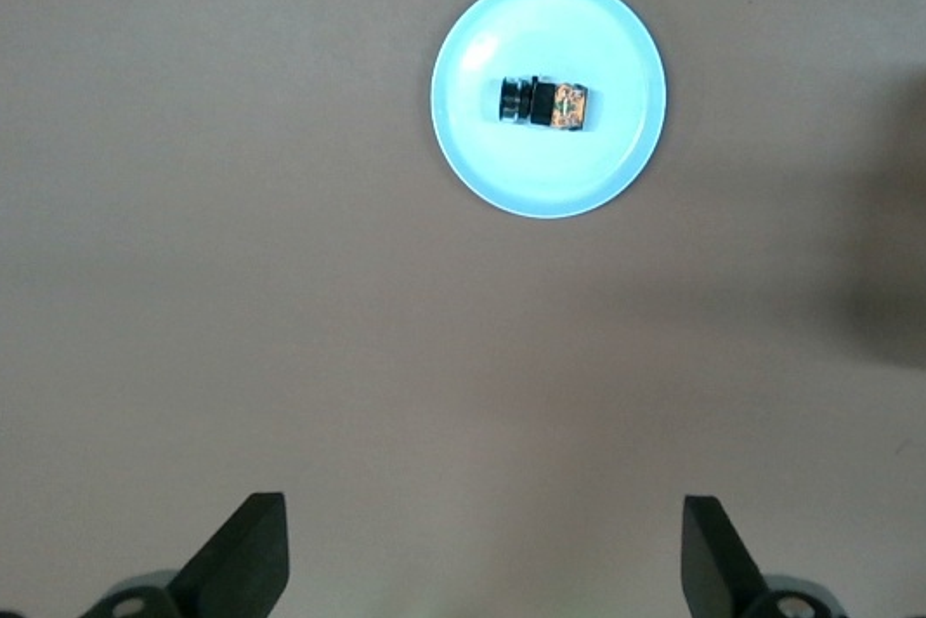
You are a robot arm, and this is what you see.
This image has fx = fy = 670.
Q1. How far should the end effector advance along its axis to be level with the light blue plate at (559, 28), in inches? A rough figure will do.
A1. 15 in

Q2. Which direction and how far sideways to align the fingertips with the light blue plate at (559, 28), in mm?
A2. Right by 35 mm

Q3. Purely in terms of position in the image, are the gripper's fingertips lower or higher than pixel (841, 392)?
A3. Lower

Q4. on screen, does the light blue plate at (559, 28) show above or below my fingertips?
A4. Above

